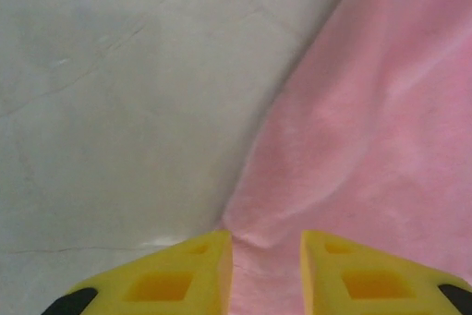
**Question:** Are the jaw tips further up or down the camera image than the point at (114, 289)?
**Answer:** Up

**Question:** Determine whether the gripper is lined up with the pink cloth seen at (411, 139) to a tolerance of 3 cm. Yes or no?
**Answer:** No

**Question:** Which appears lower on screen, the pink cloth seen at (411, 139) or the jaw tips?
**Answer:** The jaw tips

